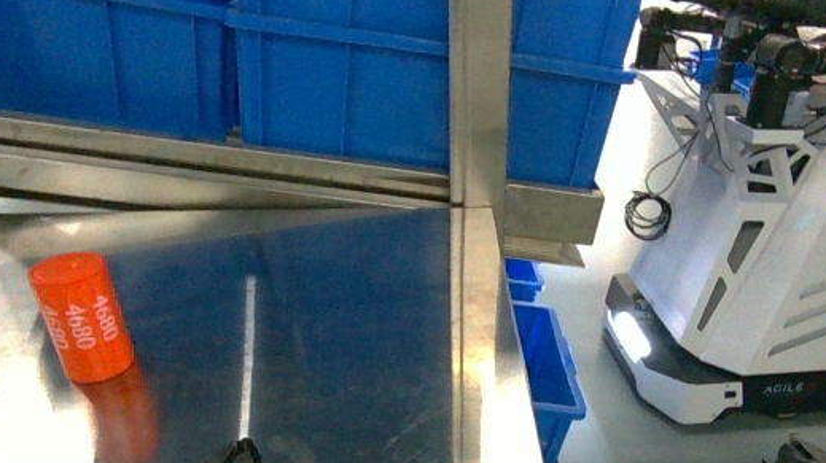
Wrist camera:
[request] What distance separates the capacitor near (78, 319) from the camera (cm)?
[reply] 43 centimetres
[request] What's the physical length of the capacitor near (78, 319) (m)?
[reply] 0.09 metres
